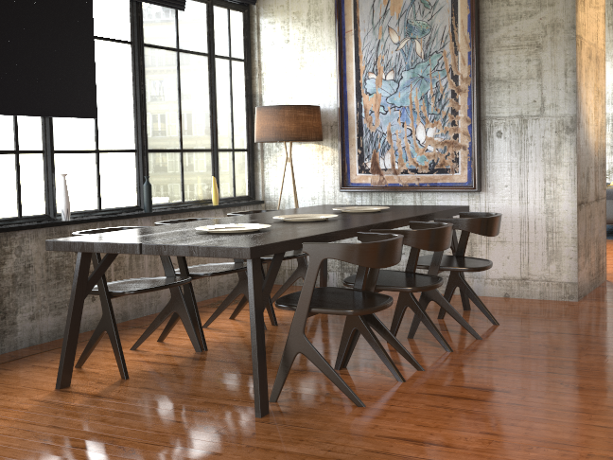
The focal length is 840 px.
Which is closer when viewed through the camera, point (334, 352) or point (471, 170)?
point (334, 352)

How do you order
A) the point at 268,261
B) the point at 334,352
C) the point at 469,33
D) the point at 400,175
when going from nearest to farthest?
the point at 334,352, the point at 268,261, the point at 469,33, the point at 400,175

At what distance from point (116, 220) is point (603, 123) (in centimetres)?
536

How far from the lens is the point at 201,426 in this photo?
484 centimetres

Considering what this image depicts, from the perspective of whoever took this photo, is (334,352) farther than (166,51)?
No

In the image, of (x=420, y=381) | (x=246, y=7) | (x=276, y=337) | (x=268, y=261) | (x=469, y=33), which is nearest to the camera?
(x=420, y=381)

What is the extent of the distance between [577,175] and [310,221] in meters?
3.13

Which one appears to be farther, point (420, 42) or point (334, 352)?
point (420, 42)

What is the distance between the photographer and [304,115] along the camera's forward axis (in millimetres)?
8964

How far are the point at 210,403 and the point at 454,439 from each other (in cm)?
162

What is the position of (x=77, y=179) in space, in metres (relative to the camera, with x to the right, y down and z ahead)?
(-2.03, -0.45, 7.65)

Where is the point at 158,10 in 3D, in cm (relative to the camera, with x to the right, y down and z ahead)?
(-148, -220, 850)

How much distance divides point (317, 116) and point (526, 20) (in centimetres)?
243

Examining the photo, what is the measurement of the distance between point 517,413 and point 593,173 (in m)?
4.70

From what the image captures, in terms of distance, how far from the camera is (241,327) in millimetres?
7558

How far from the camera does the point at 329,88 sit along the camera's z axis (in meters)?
9.44

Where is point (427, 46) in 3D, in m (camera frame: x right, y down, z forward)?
(1.27, -1.93, 8.73)

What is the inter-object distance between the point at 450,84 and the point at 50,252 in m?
4.25

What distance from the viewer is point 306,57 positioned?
956cm

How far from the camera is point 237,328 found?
7520 mm

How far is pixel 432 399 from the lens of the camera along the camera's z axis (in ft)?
16.9

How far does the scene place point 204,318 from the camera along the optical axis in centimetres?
806

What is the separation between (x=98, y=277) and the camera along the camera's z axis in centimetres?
591
